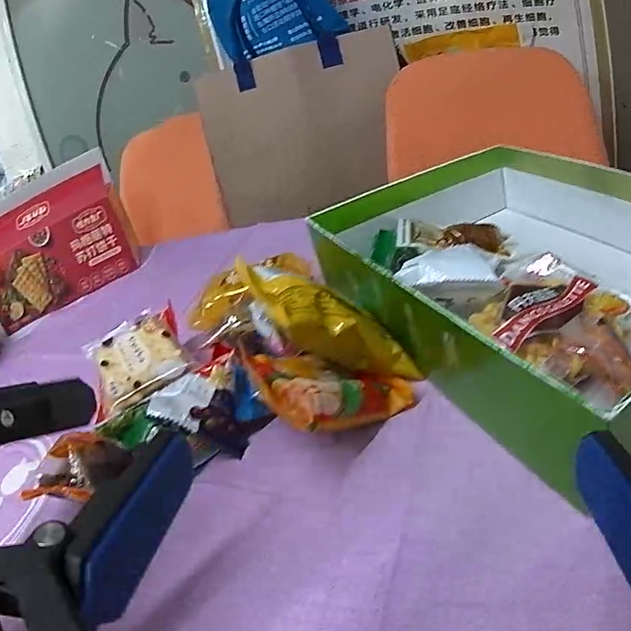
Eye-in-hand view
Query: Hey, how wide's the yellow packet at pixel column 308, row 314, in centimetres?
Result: approximately 3.3 cm
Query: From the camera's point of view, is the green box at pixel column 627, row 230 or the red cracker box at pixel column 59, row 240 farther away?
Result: the red cracker box
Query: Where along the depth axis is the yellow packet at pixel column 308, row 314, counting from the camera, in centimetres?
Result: approximately 22.7 cm
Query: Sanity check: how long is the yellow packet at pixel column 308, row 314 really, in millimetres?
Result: approximately 113 mm
